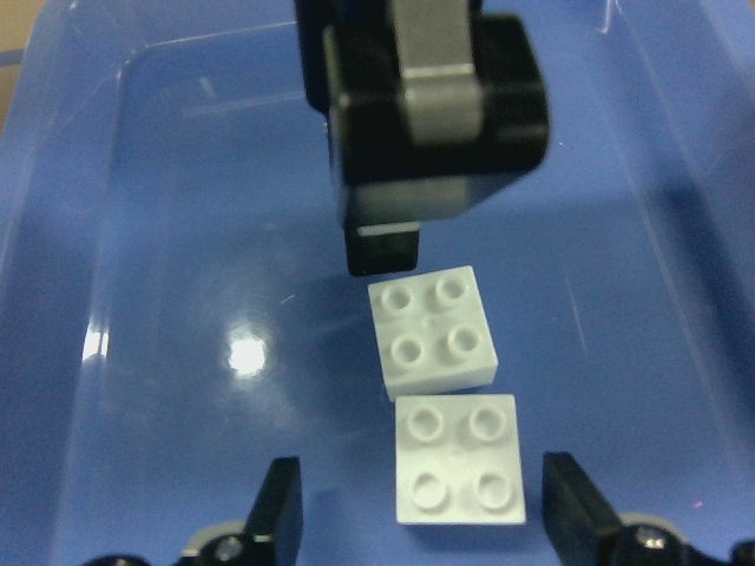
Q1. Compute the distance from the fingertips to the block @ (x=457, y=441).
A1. 0.025 metres.

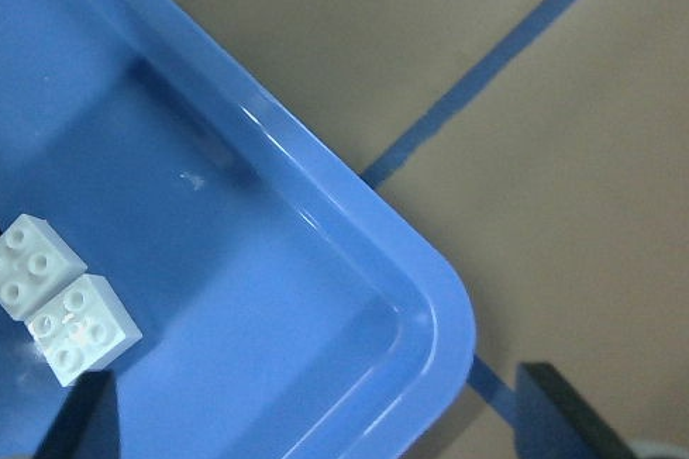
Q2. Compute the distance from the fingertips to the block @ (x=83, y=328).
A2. 0.132 metres.

